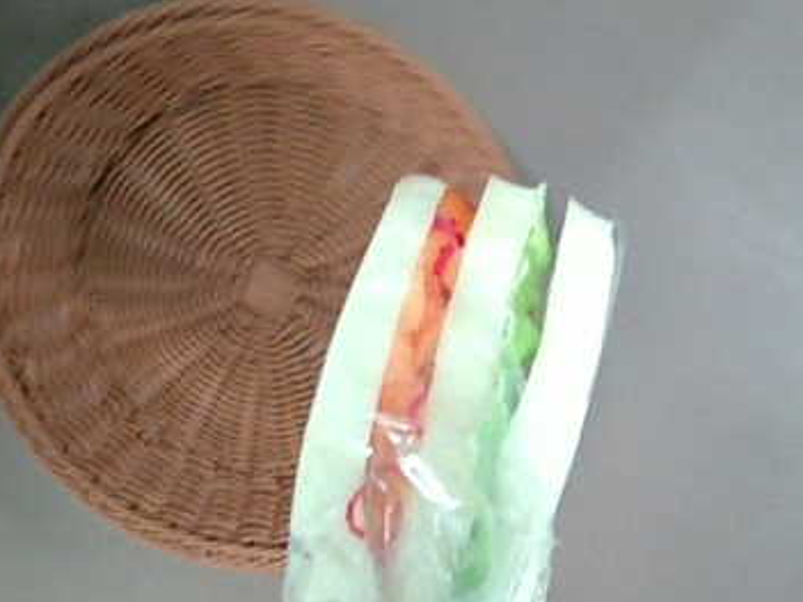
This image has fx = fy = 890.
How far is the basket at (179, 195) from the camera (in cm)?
45.2
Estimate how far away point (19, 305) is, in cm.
45.8
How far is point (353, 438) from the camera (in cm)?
14.5
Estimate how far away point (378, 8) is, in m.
0.476
